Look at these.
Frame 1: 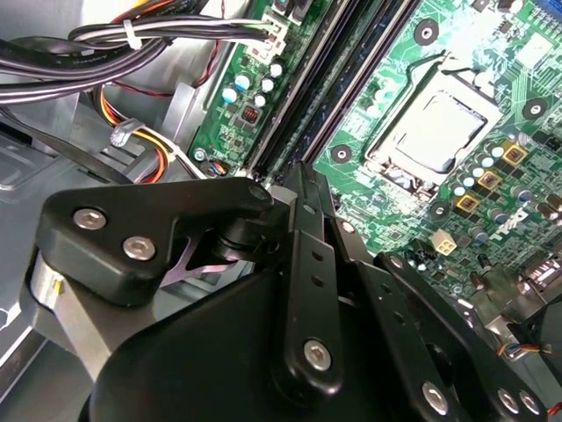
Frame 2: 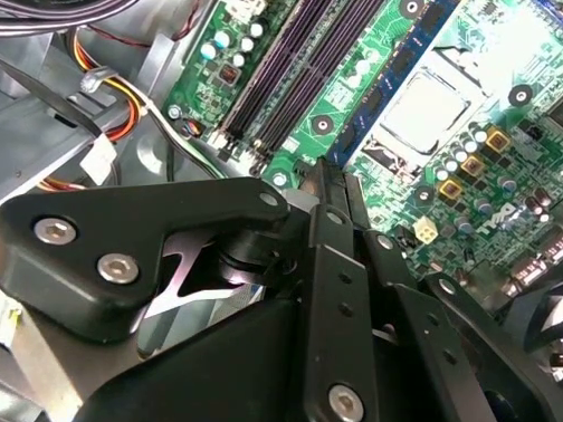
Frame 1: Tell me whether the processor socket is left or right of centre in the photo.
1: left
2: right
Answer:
2
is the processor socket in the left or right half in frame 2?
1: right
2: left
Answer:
1
